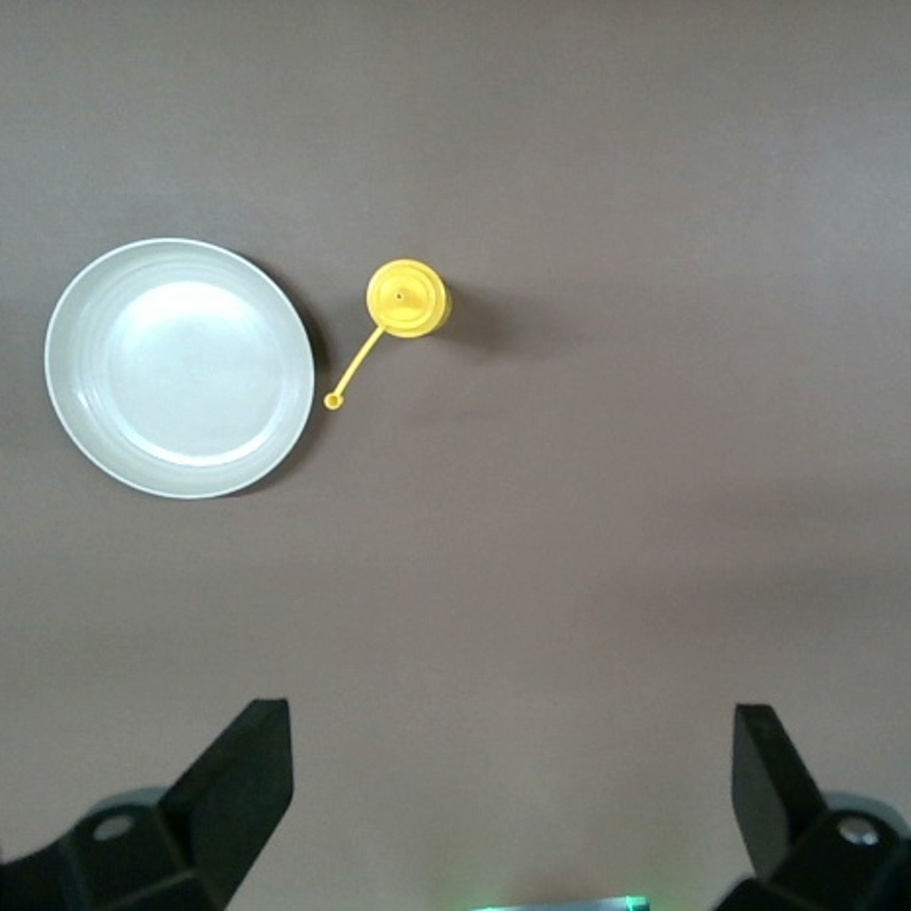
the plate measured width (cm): 20
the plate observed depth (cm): 59
